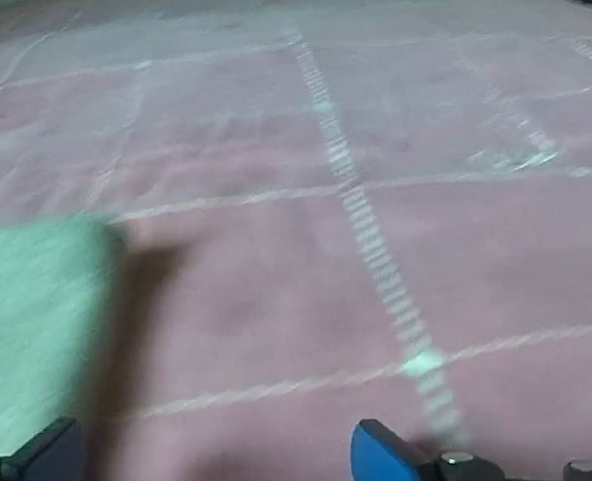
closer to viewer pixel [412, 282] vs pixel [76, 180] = pixel [412, 282]
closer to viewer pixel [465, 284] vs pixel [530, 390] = pixel [530, 390]
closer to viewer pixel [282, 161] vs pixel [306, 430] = pixel [306, 430]
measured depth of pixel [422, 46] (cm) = 57.3
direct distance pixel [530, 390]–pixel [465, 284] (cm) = 6.8
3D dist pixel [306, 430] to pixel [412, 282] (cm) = 9.2
